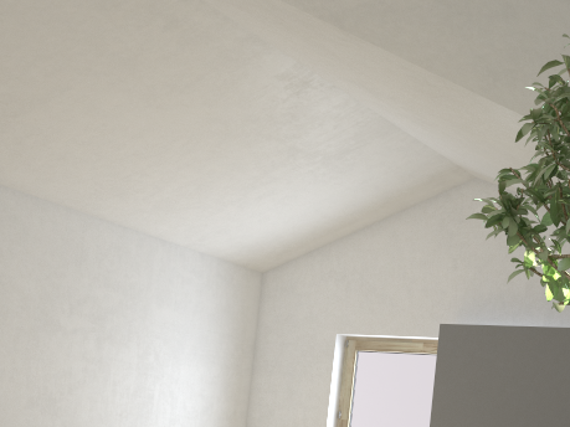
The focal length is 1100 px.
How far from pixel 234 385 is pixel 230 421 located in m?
0.37

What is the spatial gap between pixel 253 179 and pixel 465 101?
343 cm

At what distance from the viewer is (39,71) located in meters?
7.50

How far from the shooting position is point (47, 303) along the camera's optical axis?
913 cm

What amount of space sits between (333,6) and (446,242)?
5.10 m

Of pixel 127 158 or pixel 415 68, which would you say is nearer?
pixel 415 68

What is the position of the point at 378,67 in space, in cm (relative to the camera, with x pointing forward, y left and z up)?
(670, -55, 84)

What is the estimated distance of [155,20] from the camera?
286 inches

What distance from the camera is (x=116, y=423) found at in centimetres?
974

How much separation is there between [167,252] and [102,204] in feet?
3.78

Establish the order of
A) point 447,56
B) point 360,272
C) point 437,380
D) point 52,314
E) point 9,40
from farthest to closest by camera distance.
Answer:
point 360,272 → point 437,380 → point 52,314 → point 9,40 → point 447,56

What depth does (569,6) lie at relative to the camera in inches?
211

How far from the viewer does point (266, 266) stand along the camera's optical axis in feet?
37.9

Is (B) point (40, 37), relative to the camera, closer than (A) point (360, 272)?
Yes

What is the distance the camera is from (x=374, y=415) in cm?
1082

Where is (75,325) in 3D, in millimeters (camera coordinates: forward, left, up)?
(9376, 1796, -956)

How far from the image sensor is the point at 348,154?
959cm

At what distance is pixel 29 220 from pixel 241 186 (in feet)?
6.10

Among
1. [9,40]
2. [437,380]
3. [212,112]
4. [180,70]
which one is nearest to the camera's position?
[9,40]

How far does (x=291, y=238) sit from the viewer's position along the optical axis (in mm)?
11020

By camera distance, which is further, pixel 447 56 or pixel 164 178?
pixel 164 178

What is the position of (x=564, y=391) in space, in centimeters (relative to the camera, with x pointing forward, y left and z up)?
(929, -238, -151)

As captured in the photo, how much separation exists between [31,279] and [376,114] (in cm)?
309
